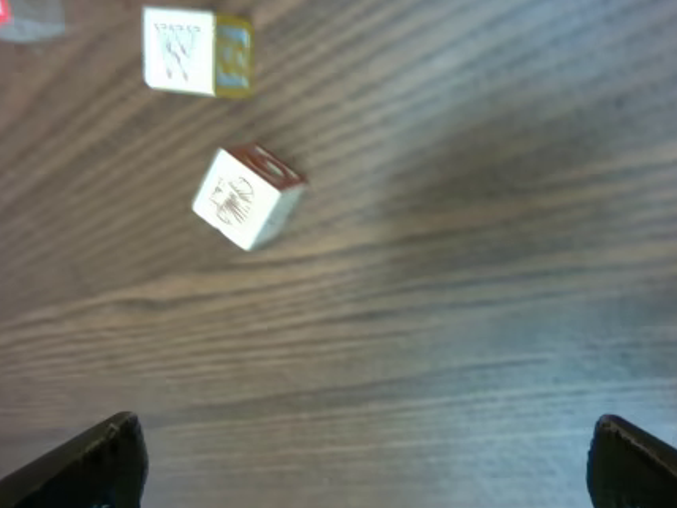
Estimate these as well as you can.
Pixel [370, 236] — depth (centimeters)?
22.2
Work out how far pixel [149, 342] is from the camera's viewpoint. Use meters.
0.282
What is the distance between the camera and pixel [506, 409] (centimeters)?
22.1
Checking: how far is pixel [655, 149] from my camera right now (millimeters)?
177
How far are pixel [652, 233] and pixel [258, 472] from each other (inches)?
8.8
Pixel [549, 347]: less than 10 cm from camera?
No
